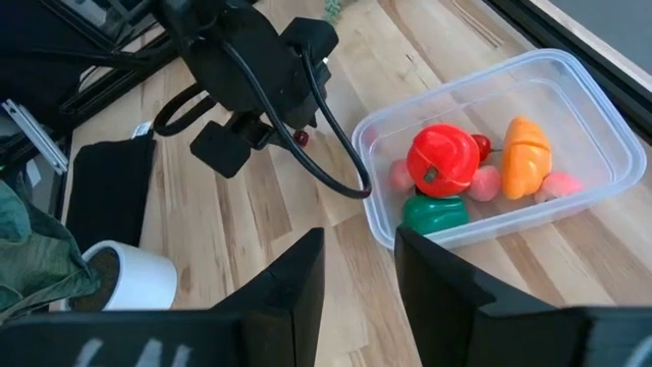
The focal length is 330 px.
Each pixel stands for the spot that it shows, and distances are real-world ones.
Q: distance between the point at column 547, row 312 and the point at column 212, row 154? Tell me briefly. Approximately 273 millimetres.
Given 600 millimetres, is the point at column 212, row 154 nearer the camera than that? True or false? True
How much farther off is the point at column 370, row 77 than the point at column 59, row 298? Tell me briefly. Approximately 103 millimetres.
